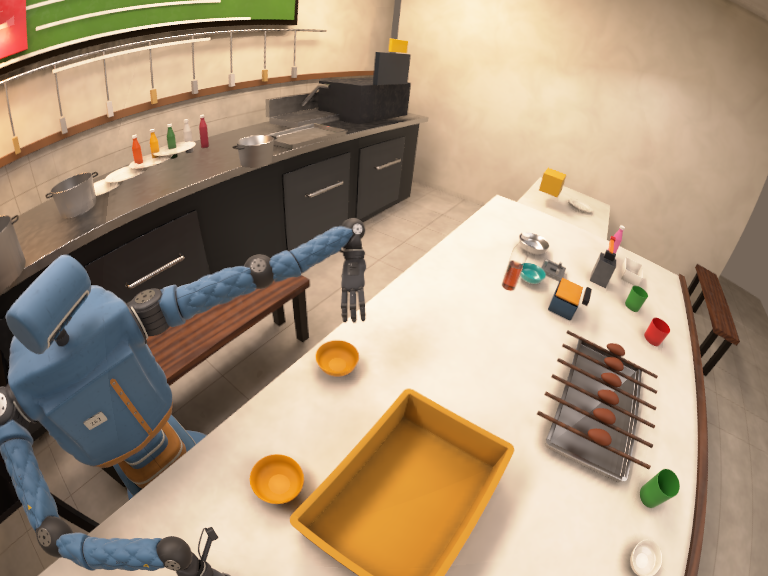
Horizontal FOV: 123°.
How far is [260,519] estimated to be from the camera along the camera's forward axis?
726mm

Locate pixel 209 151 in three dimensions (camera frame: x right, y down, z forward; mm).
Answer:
(-1192, -933, 2122)

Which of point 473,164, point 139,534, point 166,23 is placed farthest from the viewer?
point 473,164

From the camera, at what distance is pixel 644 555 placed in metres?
0.621

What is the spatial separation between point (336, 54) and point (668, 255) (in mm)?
4293

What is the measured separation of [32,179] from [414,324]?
2612 mm

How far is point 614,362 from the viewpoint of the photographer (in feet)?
3.662

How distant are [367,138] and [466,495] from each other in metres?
2.776

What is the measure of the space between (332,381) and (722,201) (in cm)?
394.9

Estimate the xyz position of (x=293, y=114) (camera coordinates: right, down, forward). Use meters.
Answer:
(-0.799, -1.532, 2.835)

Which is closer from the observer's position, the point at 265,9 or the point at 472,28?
the point at 265,9

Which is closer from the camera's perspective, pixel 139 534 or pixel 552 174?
pixel 139 534

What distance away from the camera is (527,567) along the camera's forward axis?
0.657 meters

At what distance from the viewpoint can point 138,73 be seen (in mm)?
1877

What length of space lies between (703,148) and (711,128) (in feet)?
0.748

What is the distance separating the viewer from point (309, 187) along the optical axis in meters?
2.547

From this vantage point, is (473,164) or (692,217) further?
(473,164)

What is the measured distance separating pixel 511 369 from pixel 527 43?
11.145 ft

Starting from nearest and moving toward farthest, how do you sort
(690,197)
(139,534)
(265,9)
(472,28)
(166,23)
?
(139,534) < (166,23) < (265,9) < (690,197) < (472,28)

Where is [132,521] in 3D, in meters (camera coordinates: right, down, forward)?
(-0.661, 0.613, 0.632)

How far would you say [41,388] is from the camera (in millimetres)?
529

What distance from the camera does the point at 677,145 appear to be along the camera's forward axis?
2.455 metres

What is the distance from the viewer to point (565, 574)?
628mm
